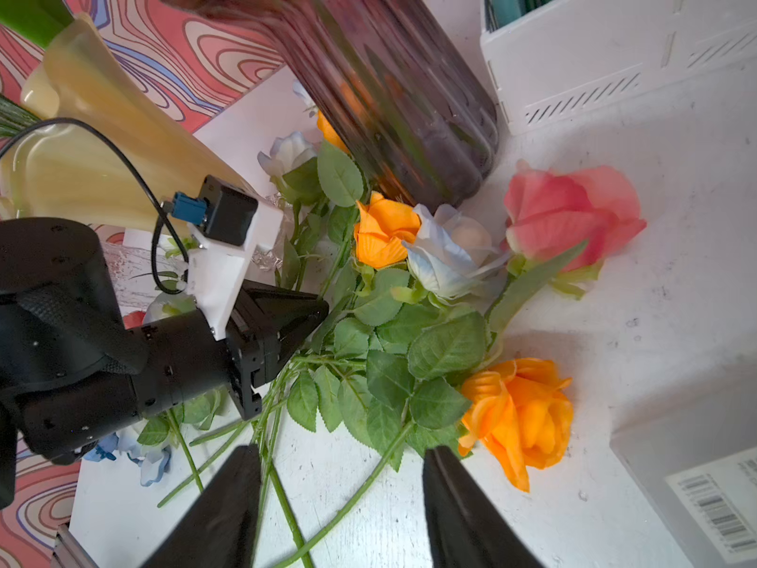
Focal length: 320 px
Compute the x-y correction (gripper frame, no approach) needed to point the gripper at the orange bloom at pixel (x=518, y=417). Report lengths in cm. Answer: It's 8.9 cm right and 4.6 cm down in the gripper's frame.
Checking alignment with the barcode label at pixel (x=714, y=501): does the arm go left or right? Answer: The barcode label at pixel (x=714, y=501)? right.
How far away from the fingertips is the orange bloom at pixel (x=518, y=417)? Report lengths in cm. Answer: roughly 11.6 cm
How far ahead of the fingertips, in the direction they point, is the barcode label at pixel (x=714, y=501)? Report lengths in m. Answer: Around 0.024 m to go.
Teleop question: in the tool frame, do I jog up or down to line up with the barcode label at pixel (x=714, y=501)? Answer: Move the gripper down.
